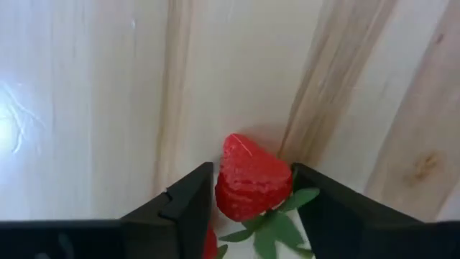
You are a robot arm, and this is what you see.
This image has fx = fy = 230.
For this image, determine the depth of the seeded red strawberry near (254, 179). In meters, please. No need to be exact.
0.08 meters.

